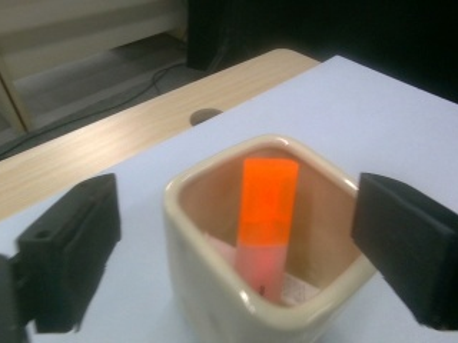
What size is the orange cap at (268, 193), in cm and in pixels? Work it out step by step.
True size ≈ 4.0 cm
Edge pixels: (264, 244), (271, 159)
Size in the image = √((271 - 264)² + (244 - 159)²) = 85 px
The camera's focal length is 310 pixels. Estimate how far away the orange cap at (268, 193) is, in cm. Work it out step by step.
Distance = focal length · true size / size in the image = 310 · 4.0 / 85 = 14.6 cm
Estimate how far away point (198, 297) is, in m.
0.136
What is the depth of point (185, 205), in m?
0.142
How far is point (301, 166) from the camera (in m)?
0.160
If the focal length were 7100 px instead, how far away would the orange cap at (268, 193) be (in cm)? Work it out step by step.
Distance = focal length · true size / size in the image = 7100 · 4.0 / 85 = 334.1 cm
